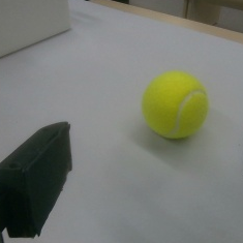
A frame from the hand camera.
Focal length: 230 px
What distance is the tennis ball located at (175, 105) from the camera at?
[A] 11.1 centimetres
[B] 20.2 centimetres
[B] 20.2 centimetres

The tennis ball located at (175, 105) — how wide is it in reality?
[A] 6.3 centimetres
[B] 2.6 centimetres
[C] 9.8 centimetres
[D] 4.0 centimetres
[A] 6.3 centimetres

